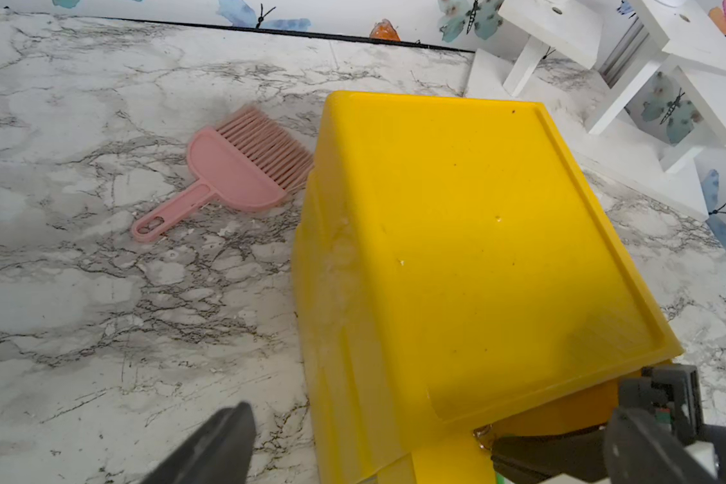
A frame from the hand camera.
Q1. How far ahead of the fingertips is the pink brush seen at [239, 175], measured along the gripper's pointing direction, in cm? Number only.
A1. 35.5

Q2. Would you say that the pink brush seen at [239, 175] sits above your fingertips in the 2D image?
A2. yes

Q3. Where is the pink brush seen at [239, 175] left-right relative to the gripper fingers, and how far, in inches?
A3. 7.9 to the left

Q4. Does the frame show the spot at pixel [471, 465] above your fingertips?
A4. no

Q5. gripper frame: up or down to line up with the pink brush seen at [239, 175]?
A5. down

